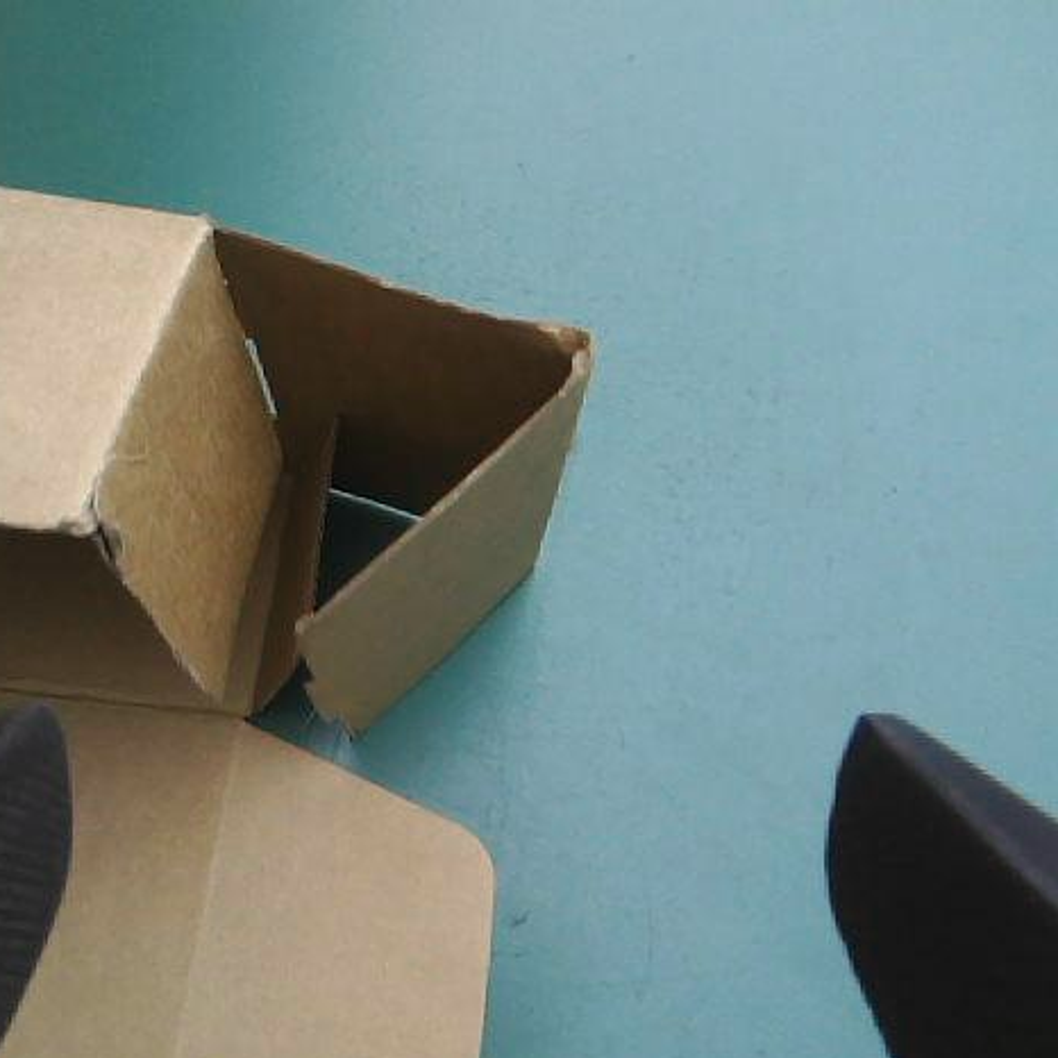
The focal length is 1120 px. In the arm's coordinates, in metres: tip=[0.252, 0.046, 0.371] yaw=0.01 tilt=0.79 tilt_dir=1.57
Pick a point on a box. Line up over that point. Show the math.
Box: pixel (37, 437)
Spot straight below the gripper: (427, 938)
Offset right in the picture ≈ -0.092 m
Offset up in the picture ≈ 0.094 m
Picture right, in the arm's axes = (cos(yaw), sin(yaw)) = (cos(0.01), sin(0.01)) = (1.000, 0.010)
Picture up, in the arm's axes = (-sin(yaw), cos(yaw)) = (-0.010, 1.000)
Move = offset right × picture right + offset up × picture up = -0.092 × (1.000, 0.010) + 0.094 × (-0.010, 1.000) = (-0.093, 0.093) m
Goal = tip + move = (0.252, 0.046) + (-0.093, 0.093) = (0.159, 0.139) m
Distance to move = √((-0.093)² + 0.093²) = 0.132 m
Lined up to begin with (within 0.02 m)? 0.132 ≥ 0.02, so no
